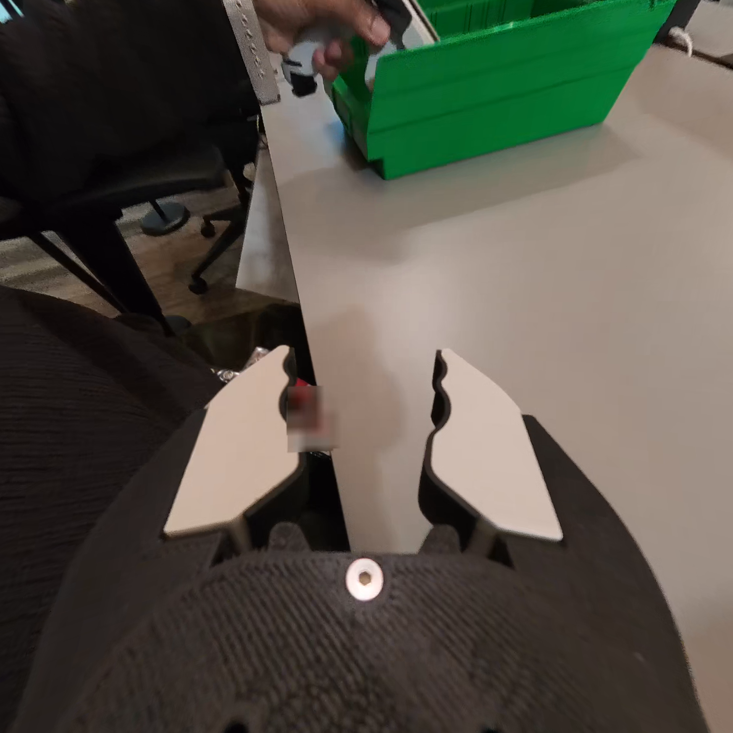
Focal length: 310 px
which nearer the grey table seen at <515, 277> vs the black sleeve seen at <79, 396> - the black sleeve
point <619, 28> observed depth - 10.7 in
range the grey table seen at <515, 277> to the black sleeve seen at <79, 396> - 12.0 in
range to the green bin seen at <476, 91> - 11.0 in
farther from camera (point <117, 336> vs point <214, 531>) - point <117, 336>
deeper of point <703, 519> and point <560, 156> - point <560, 156>
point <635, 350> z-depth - 8.0 in
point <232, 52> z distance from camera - 10.7 in
